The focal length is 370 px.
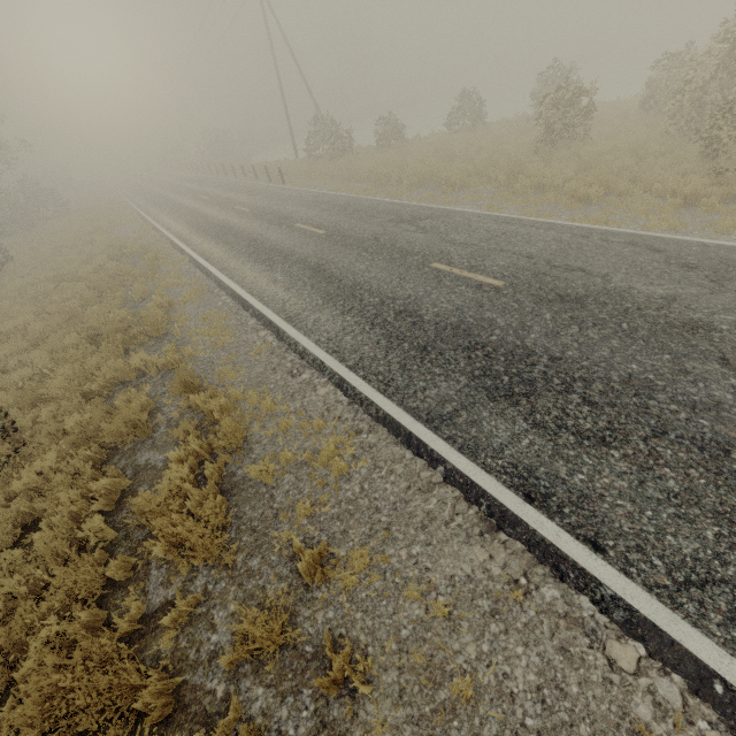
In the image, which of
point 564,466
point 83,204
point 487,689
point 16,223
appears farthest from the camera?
point 83,204

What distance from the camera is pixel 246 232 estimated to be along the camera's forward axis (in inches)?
571

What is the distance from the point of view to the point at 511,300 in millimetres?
6742

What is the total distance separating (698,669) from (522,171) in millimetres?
14388

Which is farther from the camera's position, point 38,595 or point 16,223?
point 16,223

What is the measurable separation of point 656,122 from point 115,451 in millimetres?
21243

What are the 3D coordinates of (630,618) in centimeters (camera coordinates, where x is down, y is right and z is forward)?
(203, 213, 299)

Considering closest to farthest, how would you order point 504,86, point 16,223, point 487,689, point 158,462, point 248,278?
point 487,689, point 158,462, point 248,278, point 16,223, point 504,86

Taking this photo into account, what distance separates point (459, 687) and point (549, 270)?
6.95 m

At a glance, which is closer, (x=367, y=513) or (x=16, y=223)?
(x=367, y=513)

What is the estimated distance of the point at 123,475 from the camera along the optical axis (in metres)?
5.57

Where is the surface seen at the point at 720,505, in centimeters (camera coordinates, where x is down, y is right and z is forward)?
(127, 325, 339)

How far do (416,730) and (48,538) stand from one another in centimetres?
491

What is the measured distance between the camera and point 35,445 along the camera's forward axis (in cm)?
630

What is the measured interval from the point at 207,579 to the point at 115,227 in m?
26.0

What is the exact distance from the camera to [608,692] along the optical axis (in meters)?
2.75

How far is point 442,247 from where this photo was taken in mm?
9352

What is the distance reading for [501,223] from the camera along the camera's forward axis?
32.9ft

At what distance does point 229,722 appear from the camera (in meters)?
2.97

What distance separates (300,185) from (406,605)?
2221cm

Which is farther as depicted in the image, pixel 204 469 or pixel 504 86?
pixel 504 86

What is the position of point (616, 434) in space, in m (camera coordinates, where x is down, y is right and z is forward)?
(0.75, 2.83, 4.18)
